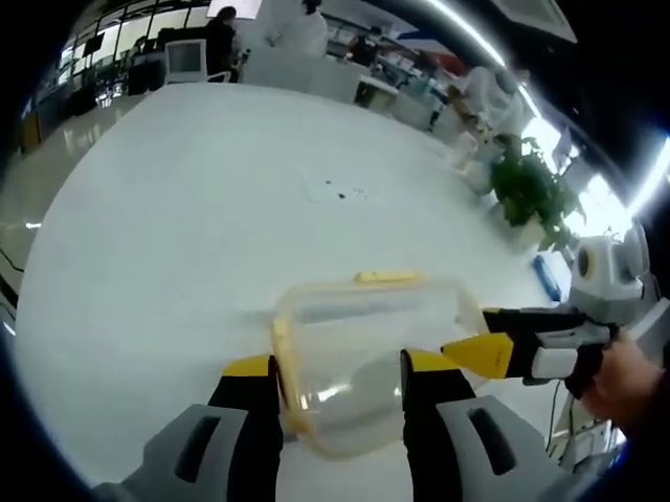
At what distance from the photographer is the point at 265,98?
49.7cm

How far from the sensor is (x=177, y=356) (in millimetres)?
124

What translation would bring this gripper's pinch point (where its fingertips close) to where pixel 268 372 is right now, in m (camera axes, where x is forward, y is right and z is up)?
(-0.041, -0.030, -0.003)

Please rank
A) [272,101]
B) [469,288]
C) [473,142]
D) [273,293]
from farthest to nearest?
[473,142] > [272,101] > [469,288] > [273,293]

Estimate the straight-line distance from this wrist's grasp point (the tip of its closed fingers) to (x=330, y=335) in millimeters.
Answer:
58

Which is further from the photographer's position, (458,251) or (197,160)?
(458,251)

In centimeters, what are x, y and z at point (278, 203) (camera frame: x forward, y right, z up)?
(26.2, -7.7, 5.8)

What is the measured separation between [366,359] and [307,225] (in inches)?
6.36

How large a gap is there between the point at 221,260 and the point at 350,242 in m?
0.148

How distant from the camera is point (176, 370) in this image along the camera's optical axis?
0.382 feet

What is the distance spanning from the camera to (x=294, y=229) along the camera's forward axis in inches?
9.69

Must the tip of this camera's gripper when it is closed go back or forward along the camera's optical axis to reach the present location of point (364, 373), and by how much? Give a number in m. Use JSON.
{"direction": "forward", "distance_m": 0.037}

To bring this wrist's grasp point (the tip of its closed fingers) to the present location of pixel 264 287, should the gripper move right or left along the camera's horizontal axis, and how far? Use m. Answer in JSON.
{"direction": "left", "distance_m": 0.068}

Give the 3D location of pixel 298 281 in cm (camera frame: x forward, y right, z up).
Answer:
(20.9, -4.1, -3.0)

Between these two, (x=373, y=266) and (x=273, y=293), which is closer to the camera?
(x=273, y=293)

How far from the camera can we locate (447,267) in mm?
315

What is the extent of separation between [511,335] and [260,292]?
0.237m

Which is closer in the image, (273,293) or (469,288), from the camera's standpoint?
(273,293)

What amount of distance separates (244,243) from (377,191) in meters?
0.239

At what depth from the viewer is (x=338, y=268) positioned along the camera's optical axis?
0.237 meters

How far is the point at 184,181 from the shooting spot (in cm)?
22.5

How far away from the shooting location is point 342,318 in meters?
0.195

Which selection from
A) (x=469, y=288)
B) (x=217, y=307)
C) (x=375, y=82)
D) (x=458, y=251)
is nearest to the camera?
(x=217, y=307)

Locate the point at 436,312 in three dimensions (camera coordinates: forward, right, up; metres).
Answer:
(0.239, 0.111, -0.072)

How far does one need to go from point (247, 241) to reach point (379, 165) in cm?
32.8

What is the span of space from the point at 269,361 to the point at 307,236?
169 mm

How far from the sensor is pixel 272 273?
204mm
